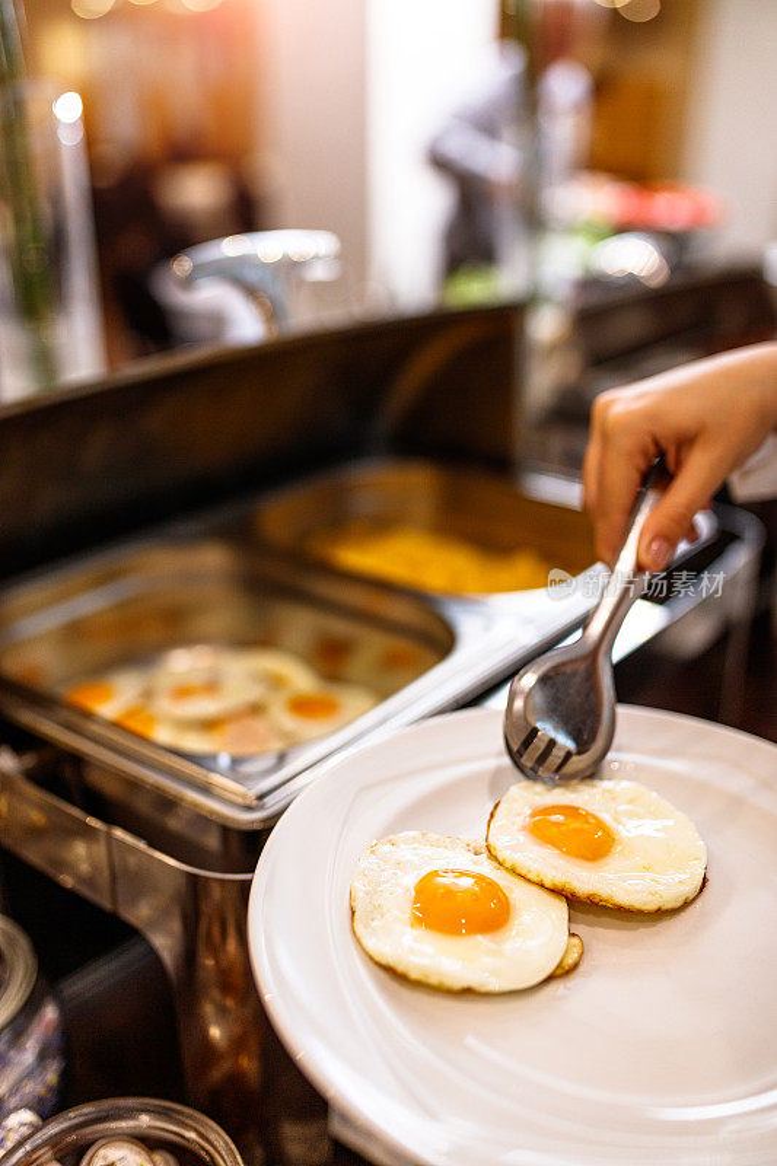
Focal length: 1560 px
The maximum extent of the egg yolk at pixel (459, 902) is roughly 40 mm.
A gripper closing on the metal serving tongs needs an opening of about 38 mm.
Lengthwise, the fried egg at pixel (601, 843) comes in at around 97 mm.
